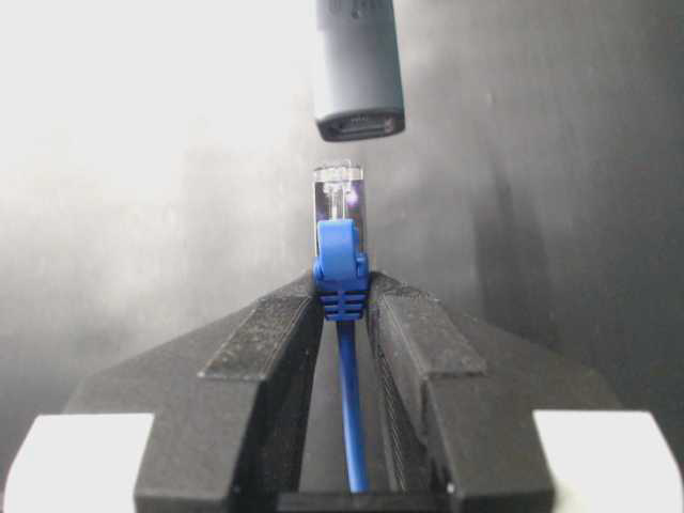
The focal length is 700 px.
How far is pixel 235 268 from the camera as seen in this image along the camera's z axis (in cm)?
25.8

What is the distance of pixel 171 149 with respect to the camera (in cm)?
28.0

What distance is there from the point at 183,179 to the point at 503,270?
129mm

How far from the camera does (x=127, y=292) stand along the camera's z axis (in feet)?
0.843

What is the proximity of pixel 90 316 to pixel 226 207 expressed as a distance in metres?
0.064

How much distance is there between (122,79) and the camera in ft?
0.957

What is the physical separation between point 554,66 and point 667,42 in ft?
0.154

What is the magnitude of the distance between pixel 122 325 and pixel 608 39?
217 millimetres

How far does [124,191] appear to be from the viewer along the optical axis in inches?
10.68

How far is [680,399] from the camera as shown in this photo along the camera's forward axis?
8.72 inches

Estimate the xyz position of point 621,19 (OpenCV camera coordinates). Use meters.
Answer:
(0.114, -0.099, 0.278)

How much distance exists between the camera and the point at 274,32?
0.290 m

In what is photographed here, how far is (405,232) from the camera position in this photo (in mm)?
248

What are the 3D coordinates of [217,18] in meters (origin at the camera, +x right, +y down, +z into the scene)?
(-0.051, -0.106, 0.296)

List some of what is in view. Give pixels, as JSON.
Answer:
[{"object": "LAN cable", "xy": [340, 219]}]
